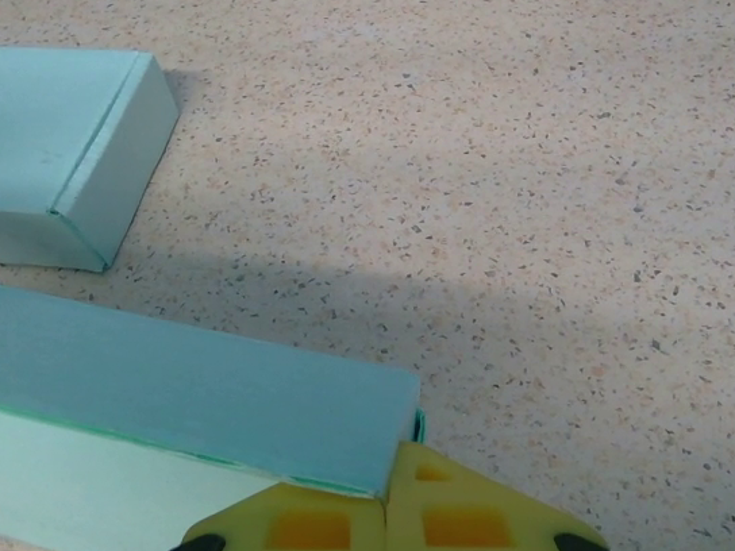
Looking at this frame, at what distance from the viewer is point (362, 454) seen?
8.0 centimetres

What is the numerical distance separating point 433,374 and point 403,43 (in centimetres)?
20.5

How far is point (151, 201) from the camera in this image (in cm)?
26.9

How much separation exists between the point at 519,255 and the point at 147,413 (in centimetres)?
18.4

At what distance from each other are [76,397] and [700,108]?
306 mm

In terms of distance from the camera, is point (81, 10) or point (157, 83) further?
point (81, 10)

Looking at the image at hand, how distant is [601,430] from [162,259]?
0.666ft

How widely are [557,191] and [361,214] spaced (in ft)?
0.309

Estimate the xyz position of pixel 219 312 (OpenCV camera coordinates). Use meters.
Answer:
(-0.065, 0.016, 0.233)

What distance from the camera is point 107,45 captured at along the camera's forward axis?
33.8cm

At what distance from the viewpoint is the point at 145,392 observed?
8.9 cm

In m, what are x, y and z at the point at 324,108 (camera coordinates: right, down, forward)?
(-0.023, -0.091, 0.292)

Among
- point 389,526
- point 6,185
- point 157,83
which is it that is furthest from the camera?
point 157,83

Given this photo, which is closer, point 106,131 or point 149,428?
point 149,428

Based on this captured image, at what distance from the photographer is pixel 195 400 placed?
89 millimetres

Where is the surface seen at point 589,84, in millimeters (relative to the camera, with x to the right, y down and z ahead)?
(121, -104, 285)

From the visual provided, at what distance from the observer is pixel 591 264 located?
0.752 feet

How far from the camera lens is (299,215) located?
0.256m

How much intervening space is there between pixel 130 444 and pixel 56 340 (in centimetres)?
3.1

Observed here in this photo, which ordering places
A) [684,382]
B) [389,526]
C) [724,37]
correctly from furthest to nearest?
[724,37] > [684,382] > [389,526]

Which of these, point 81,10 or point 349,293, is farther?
point 81,10

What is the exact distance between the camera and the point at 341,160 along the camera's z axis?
0.272 meters

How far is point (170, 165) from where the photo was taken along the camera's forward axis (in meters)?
0.280
